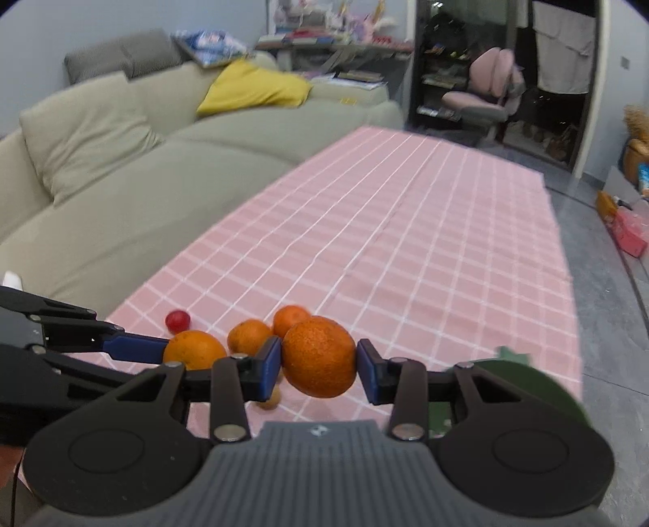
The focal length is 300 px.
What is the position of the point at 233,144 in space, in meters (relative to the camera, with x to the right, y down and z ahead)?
(-0.249, -0.382, 0.802)

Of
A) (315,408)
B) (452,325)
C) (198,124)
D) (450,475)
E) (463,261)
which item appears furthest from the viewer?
(198,124)

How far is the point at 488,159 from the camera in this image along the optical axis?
75.1 cm

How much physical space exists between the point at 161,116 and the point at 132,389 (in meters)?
1.23

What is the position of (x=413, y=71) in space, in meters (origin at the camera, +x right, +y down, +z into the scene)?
(0.812, -1.771, 2.111)

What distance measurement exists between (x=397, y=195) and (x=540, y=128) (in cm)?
358.2

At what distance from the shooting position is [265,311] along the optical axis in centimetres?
34.7

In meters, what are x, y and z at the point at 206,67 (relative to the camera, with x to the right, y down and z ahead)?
(-0.517, -0.955, 1.086)

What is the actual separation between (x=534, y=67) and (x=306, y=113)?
2.91m

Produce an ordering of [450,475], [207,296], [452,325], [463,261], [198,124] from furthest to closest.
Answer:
[198,124] → [463,261] → [207,296] → [452,325] → [450,475]

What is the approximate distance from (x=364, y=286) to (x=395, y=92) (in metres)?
2.61

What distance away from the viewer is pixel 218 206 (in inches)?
21.75

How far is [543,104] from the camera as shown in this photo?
2.31 metres

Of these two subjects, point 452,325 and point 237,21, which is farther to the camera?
point 237,21

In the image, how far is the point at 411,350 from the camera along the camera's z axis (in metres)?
0.30

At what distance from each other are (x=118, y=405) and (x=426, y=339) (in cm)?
30.9

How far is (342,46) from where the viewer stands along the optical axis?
134.9 cm

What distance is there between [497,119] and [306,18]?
147.8 cm

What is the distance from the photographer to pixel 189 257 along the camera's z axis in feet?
1.40

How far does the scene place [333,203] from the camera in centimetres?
52.6

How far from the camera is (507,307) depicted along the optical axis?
1.127ft

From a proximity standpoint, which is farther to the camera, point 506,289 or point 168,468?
point 506,289

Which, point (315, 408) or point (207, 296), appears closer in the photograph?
point (315, 408)
